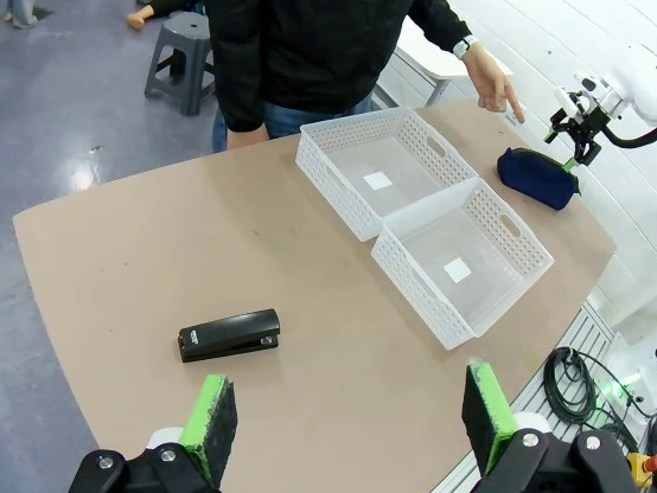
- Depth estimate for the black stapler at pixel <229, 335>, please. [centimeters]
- 46.2 cm, roughly.
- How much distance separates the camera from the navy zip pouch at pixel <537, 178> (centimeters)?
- About 89.1 cm from the camera.
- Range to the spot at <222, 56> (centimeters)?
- It's roughly 65.0 cm from the lens.
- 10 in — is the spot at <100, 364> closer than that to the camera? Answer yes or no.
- No.
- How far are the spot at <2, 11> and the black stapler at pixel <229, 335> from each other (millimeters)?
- Close to 3323 mm.
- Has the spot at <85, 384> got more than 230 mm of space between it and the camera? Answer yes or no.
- Yes.
